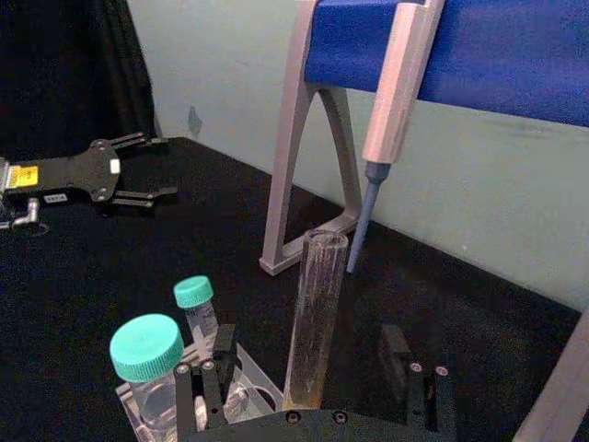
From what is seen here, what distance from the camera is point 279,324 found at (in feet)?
1.145

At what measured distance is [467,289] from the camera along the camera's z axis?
375 mm

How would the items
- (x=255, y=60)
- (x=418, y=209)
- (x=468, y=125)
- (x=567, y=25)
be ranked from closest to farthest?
(x=567, y=25)
(x=468, y=125)
(x=418, y=209)
(x=255, y=60)

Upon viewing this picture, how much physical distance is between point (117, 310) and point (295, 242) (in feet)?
0.688

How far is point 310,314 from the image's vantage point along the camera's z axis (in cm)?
14.9

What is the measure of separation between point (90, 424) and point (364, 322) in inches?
9.39

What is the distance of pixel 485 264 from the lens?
40.4 cm

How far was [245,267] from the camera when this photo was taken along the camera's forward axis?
427 mm

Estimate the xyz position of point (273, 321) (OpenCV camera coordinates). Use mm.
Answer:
(-18, 98, 352)

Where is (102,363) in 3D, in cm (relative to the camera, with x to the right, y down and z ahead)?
(-16.6, 12.4, 31.5)

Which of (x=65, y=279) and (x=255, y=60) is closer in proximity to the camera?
(x=65, y=279)

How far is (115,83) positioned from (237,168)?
0.436 m

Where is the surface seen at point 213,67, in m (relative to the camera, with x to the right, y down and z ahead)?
(-0.148, -0.287, 0.673)

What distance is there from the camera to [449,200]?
1.342 feet

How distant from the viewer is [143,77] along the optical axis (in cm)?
88.6

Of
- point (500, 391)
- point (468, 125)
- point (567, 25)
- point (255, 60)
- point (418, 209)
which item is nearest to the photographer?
point (567, 25)

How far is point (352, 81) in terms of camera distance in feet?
0.975

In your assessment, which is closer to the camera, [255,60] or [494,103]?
[494,103]

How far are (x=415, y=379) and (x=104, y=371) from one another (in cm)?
27.8

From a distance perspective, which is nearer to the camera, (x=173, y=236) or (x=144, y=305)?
(x=144, y=305)

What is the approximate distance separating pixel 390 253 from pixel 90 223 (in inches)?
16.91

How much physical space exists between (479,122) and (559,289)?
183 millimetres

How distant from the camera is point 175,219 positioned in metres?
0.530
